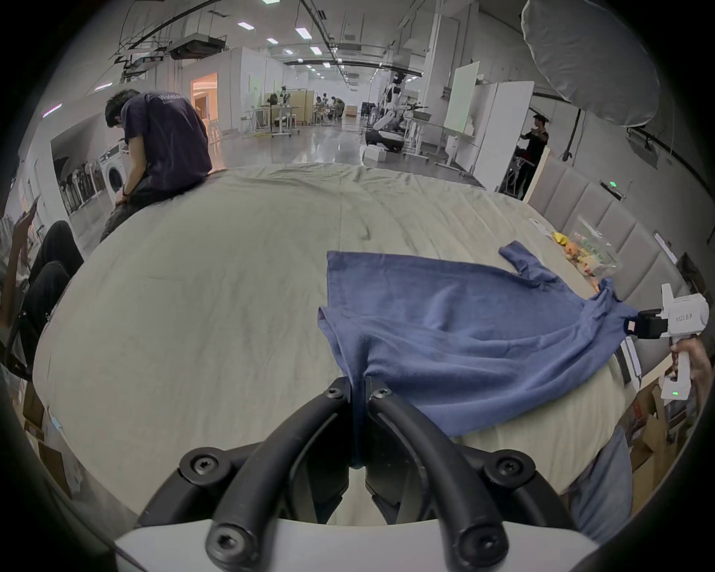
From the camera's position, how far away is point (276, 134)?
152.47 inches

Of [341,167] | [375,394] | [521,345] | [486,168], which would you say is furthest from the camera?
[486,168]

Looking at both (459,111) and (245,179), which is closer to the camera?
(245,179)

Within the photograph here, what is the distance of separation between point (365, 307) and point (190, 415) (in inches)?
11.26

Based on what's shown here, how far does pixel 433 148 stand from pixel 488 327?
17.551 feet

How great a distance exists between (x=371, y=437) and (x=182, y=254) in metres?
0.504

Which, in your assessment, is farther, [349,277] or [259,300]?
[349,277]

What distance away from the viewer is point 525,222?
0.710 m

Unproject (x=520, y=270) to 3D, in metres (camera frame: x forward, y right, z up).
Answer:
(0.428, 0.407, 0.040)

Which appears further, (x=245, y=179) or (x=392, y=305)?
(x=245, y=179)

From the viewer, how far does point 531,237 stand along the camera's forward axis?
61.7 cm

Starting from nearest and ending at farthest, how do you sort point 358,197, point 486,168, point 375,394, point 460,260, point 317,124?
point 375,394, point 460,260, point 358,197, point 486,168, point 317,124

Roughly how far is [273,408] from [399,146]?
411.5cm

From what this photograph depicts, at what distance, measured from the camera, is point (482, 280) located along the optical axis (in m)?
0.365

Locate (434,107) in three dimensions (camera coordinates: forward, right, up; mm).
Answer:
(3582, 1797, 4231)

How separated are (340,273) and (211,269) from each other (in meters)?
0.248

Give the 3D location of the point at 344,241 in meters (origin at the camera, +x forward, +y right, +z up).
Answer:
(0.427, -0.028, 0.094)

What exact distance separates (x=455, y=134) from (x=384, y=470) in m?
4.560

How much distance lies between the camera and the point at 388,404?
7.7cm

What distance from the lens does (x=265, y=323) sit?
280mm

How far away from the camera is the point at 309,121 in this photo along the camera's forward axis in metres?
4.945

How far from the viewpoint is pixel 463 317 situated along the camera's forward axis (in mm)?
300

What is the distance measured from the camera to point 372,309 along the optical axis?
30.9 centimetres
